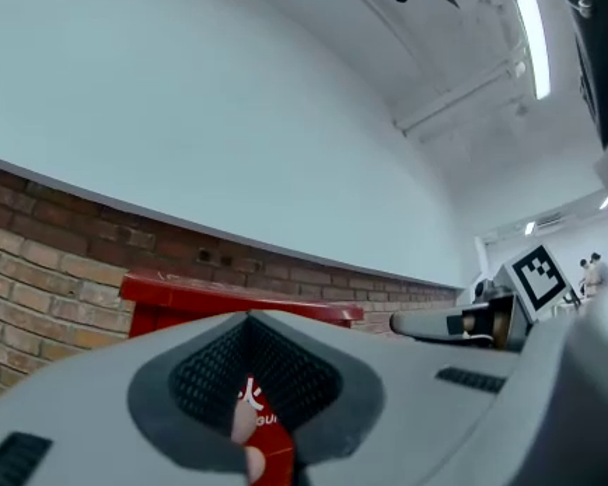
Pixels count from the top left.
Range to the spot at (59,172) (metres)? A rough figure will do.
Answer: 0.25 m
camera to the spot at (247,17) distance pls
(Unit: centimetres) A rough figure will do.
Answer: 76 cm
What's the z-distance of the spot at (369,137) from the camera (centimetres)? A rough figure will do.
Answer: 131 cm
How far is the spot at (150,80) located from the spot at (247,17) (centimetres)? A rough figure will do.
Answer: 88 cm
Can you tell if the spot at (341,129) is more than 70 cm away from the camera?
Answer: yes
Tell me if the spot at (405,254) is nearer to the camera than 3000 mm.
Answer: yes
